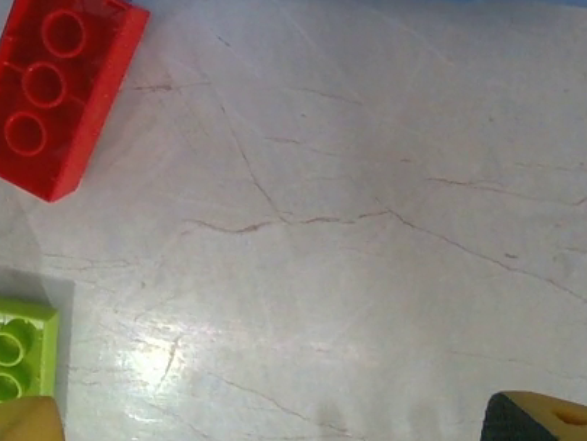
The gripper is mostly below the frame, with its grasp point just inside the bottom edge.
> How far is the red lego from the end of the gripper fingers? Measure in cm. Tell me briefly.
The red lego is 12.3 centimetres away.
